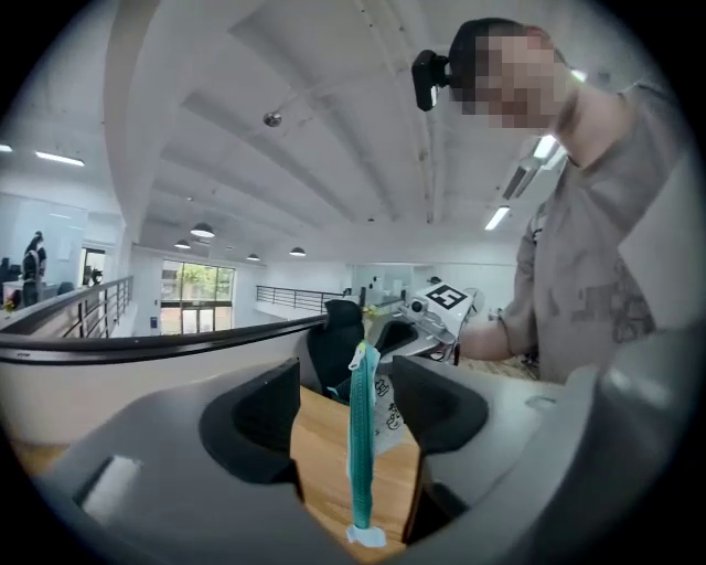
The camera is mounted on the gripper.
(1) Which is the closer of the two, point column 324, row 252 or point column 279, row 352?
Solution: point column 279, row 352
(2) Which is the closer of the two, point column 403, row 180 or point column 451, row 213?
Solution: point column 403, row 180
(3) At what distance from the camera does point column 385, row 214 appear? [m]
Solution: 5.19
